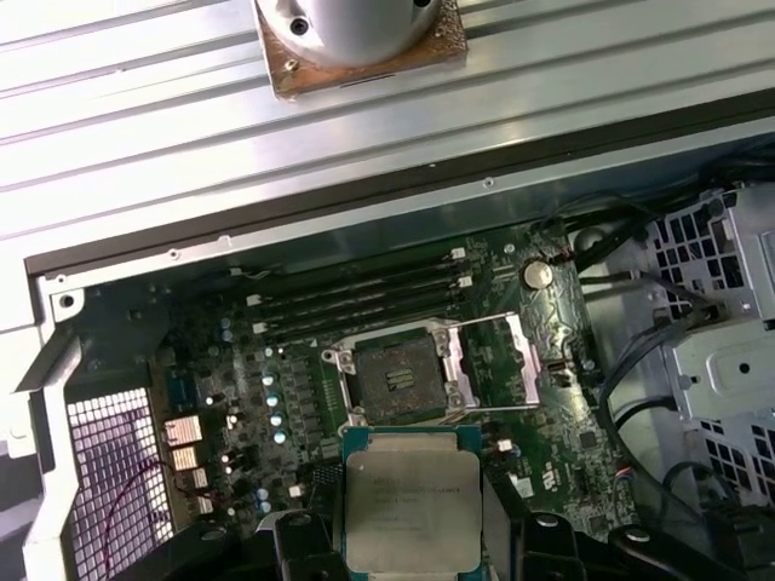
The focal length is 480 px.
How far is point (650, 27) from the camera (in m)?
0.376
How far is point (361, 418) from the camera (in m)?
0.338
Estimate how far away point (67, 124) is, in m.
0.385
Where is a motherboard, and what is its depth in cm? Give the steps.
Pixel: (458, 332)
Edges: (167, 441), (599, 376)
Apparent span = sqrt((599 - 167)**2 + (441 - 376)**2) = 437 px
Physical span ~ 30.0 cm
Depth = focal length * physical span / apparent span = 480 * 30.0 / 437 = 33.0 cm
